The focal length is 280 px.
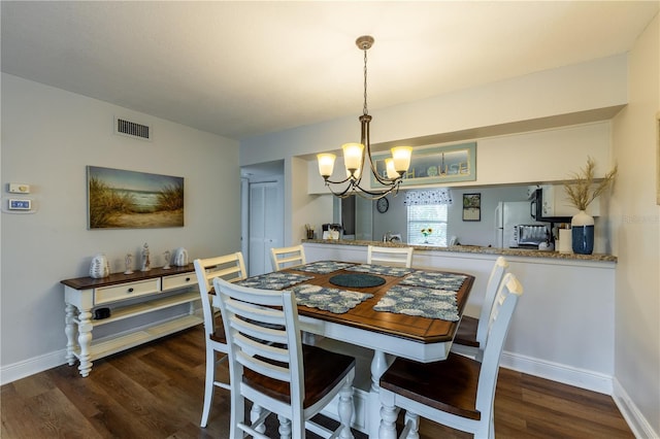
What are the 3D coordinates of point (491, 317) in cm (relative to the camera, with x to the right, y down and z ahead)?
(83, 51, 142)

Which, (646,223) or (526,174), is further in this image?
(526,174)

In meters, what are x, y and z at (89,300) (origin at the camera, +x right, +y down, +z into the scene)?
(-1.99, 0.67, 2.29)

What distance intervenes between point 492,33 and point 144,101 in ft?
9.81

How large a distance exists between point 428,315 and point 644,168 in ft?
5.42

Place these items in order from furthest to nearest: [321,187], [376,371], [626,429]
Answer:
[321,187], [626,429], [376,371]

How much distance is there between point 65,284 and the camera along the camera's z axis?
93.9 inches

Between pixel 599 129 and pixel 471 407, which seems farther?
pixel 599 129

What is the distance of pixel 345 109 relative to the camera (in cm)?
290

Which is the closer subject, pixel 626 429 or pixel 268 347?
pixel 268 347

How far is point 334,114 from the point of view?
3.05 m

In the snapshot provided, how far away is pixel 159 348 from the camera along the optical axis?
2.74 m

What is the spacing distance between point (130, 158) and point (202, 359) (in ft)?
7.14

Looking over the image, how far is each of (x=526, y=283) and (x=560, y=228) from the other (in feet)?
1.81

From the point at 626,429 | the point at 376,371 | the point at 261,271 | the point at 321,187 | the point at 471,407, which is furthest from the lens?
the point at 261,271

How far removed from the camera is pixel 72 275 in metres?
2.54

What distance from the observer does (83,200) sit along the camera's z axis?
8.49 feet

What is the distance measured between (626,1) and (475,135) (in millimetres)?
1208

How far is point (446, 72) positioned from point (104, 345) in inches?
150

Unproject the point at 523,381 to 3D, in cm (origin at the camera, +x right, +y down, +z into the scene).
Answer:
(154, 129, 220)

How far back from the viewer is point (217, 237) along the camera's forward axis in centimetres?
378

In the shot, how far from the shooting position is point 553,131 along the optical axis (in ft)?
7.67

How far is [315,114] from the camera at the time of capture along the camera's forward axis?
9.99ft
